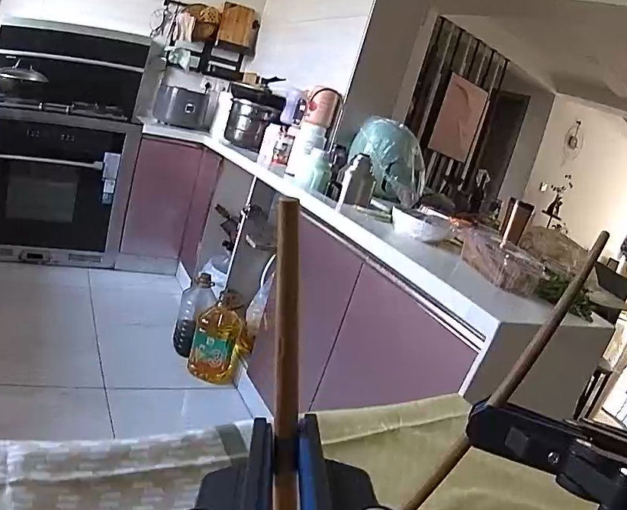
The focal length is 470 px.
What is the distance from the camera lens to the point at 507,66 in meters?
3.950

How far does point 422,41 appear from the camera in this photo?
3377 millimetres

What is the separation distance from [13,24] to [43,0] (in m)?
0.245

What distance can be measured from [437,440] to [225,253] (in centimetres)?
160.4

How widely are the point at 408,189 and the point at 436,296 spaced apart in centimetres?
95.5

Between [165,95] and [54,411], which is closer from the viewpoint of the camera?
[54,411]

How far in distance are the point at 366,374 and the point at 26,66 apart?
2.276 metres

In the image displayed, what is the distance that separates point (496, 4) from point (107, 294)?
302.2 cm

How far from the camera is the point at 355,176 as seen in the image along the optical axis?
147.1 cm

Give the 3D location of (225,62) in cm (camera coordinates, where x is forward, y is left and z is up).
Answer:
(270.2, 52.1, 120.2)

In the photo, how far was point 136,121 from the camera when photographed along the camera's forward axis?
2.285 m

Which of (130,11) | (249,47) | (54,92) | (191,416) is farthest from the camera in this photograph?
(249,47)

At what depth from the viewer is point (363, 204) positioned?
1.496 meters

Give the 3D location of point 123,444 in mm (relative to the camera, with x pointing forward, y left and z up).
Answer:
(338, 155, -152)

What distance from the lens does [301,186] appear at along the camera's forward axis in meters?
1.492

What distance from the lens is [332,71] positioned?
1954 mm

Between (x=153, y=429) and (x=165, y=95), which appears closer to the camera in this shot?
(x=153, y=429)

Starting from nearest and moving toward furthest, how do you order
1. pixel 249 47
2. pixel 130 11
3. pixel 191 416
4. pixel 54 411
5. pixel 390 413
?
pixel 390 413 < pixel 54 411 < pixel 191 416 < pixel 130 11 < pixel 249 47

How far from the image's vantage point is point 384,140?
174.5cm

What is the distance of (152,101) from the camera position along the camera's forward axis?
254.6 centimetres

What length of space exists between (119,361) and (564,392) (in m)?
1.512

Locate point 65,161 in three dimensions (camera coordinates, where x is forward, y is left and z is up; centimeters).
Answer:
(199.9, 116.8, 47.7)
